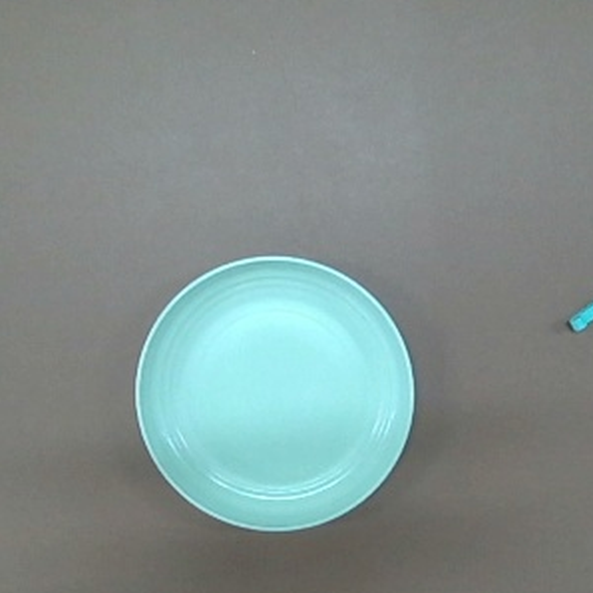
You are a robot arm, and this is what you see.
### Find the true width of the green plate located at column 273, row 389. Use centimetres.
Around 19.6 centimetres

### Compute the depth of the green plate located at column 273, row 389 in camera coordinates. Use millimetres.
Around 564 millimetres

